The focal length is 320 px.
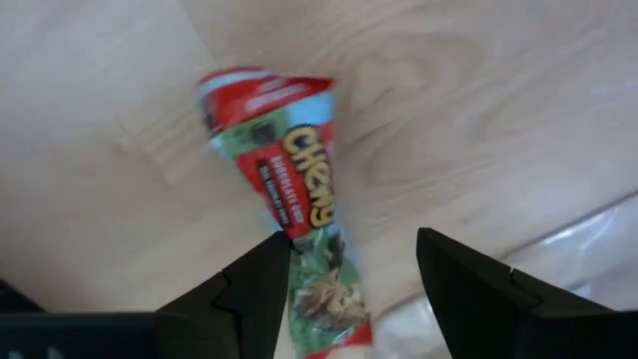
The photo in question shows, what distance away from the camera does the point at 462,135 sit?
0.127 meters

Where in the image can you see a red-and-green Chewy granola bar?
[298, 239]

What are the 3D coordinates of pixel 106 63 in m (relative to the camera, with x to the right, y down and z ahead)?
(-0.066, -0.036, 0.097)

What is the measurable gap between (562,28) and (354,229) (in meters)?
0.107

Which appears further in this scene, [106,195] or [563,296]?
[106,195]

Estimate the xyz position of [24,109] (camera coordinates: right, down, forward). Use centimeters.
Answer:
(-9.3, -2.3, 10.0)

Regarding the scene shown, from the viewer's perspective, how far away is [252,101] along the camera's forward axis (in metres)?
0.087

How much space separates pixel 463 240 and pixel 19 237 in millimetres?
184

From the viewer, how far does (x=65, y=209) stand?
0.116 meters

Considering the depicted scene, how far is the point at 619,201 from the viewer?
15.8 centimetres

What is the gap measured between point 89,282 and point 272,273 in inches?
3.97

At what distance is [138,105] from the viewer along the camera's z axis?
0.342 feet

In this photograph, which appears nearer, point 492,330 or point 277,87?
point 492,330

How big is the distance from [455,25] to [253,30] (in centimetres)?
6.7

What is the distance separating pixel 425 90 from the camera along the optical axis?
4.58 inches

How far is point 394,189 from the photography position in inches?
5.28

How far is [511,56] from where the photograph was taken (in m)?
0.115

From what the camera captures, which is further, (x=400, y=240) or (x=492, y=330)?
(x=400, y=240)
